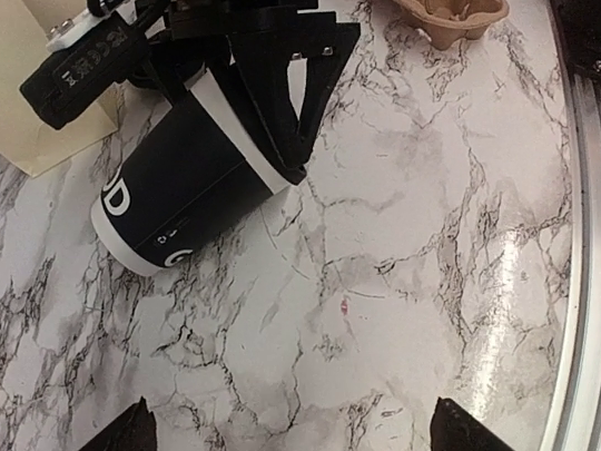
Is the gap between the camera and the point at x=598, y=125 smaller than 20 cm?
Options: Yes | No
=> No
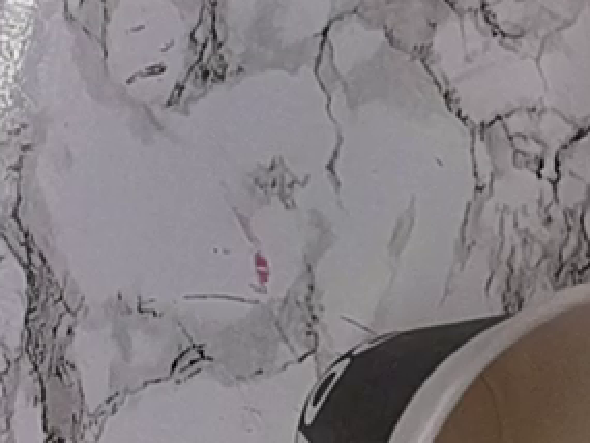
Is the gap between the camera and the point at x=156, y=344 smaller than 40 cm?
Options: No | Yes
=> Yes
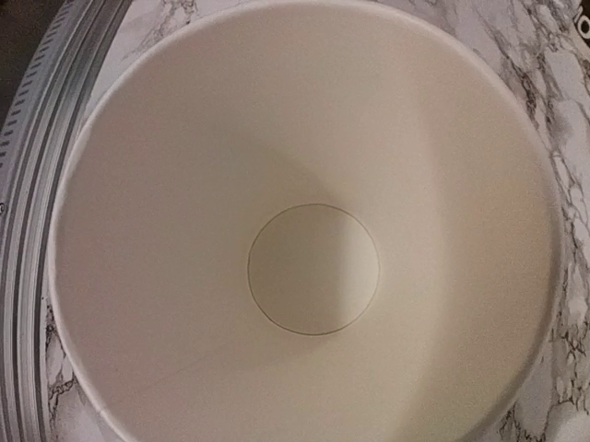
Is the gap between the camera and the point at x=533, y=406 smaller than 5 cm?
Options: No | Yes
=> No
